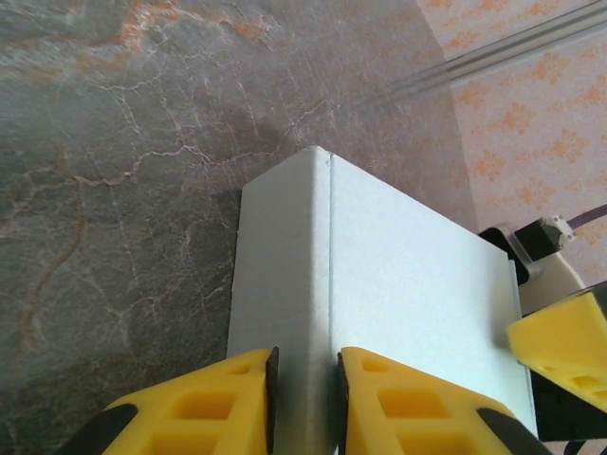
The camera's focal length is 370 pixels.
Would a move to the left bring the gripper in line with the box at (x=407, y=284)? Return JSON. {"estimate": false}
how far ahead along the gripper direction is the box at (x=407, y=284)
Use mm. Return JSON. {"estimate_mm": 37}
